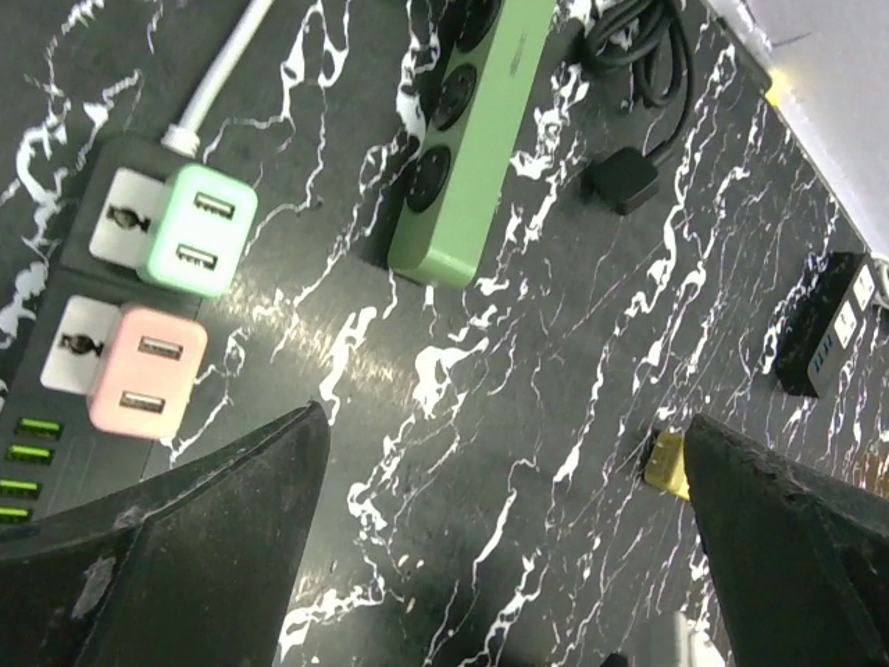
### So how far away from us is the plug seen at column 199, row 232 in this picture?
7.6 inches.

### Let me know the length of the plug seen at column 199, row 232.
1.6 inches.

